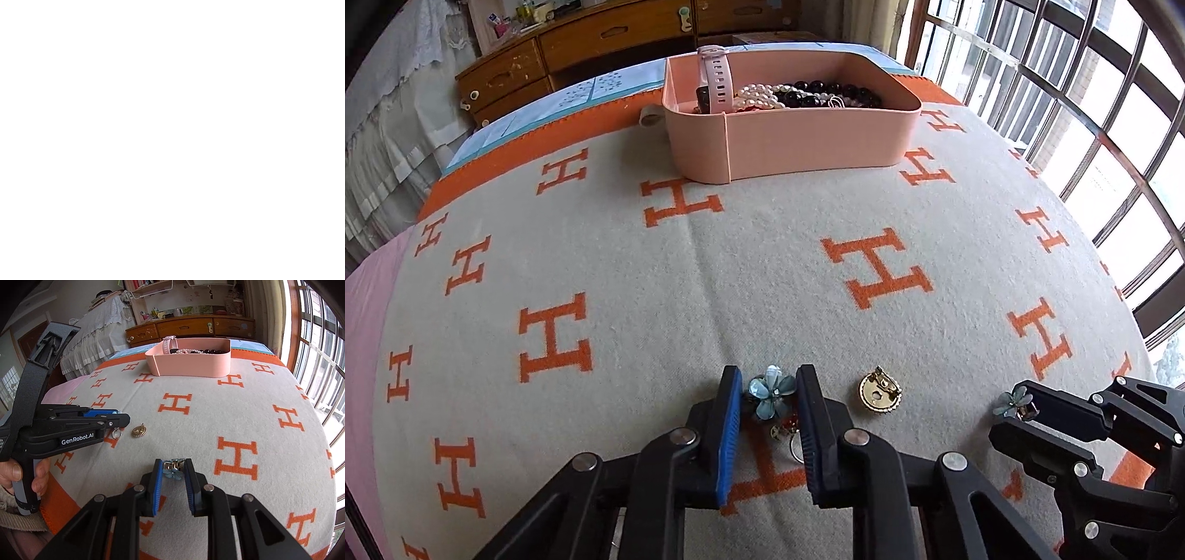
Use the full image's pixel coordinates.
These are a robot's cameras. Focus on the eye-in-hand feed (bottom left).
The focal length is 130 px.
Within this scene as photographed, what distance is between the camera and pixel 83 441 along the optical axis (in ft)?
0.31

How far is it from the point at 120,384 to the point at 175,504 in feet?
0.90

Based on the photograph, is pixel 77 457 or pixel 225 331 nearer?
pixel 77 457

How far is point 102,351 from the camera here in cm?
113.6

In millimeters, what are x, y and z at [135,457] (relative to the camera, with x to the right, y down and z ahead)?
(-44, 35, 148)

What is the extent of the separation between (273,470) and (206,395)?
14.0 cm

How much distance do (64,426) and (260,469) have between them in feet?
0.63

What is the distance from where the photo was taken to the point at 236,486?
10.5 centimetres

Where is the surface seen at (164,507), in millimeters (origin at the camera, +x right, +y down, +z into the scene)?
(-8, 74, 107)

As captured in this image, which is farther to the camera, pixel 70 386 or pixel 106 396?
pixel 70 386

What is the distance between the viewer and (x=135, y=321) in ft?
3.69

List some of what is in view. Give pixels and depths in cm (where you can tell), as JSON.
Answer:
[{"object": "white draped bed", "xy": [97, 338], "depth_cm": 104.2}, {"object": "silver ring", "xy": [116, 433]}]

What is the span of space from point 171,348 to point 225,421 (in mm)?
259

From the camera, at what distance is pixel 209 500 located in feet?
0.23

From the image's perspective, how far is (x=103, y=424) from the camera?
11.4 centimetres

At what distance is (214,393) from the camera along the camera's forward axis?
192 millimetres

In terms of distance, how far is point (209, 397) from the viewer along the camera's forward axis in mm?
187

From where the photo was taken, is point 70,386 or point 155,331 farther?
point 155,331
